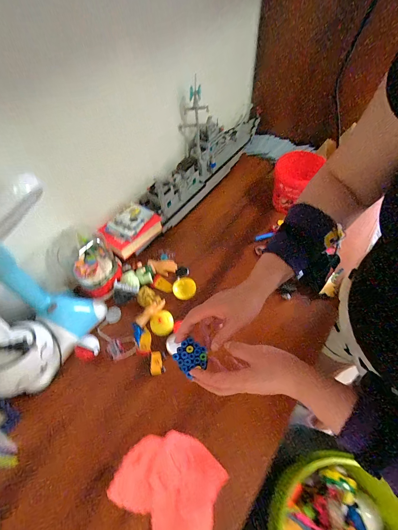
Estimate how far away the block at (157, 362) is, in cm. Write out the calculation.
Endpoints: (156, 351), (156, 376)
True size ≈ 5.0 cm
Size in the image = 376 − 351 = 25 px
Focal length ≈ 260 px
Depth = focal length × true size ÷ size in the image = 260 × 5.0 ÷ 25 = 52.0 cm
